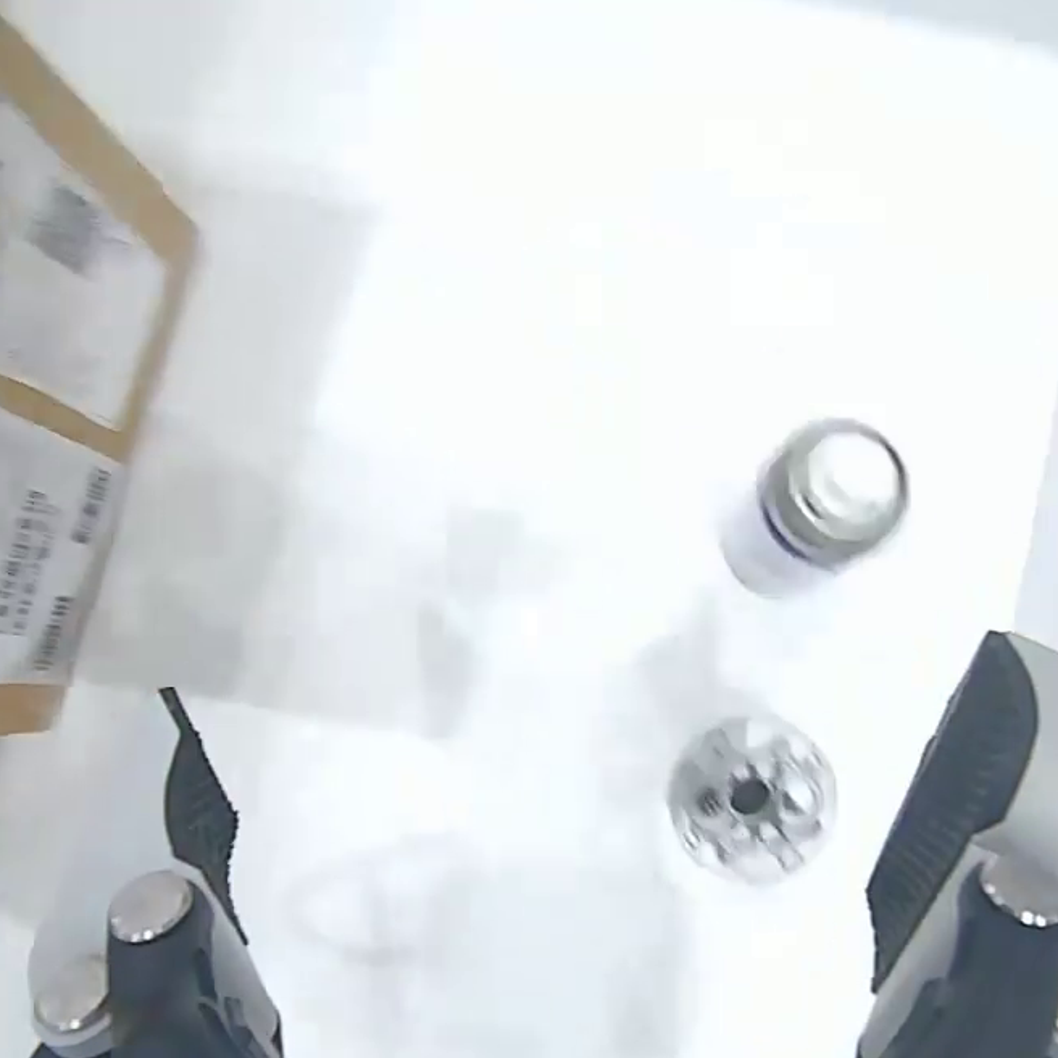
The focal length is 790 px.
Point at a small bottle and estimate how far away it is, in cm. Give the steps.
Location: (831, 494)
Edge pixels: (766, 463), (861, 557)
Apparent span = sqrt((861 - 766)^2 + (557 - 463)^2) = 134 px
True span: about 4.1 cm
Distance from the camera = focal length * true span / apparent span = 790 * 4.1 / 134 = 24.2 cm
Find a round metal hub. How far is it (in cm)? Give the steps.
Location: (752, 789)
Edge pixels: (724, 871), (781, 721)
Apparent span = sqrt((781 - 724)^2 + (871 - 721)^2) = 160 px
True span: about 5.8 cm
Distance from the camera = focal length * true span / apparent span = 790 * 5.8 / 160 = 28.6 cm
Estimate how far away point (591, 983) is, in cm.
32.2
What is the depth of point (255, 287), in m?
0.346
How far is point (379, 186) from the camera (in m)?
0.345
